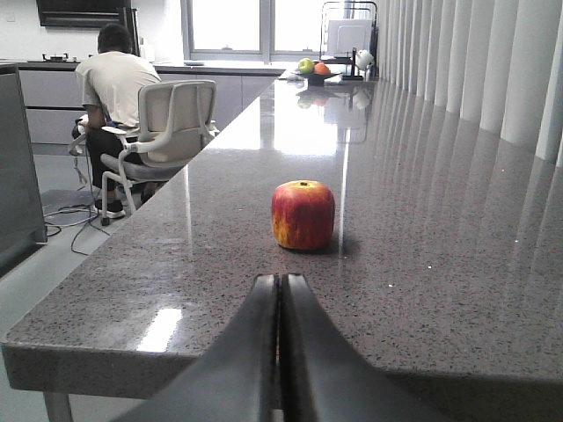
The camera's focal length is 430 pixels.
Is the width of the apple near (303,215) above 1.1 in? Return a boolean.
true
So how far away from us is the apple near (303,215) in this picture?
Close to 16.4 in.
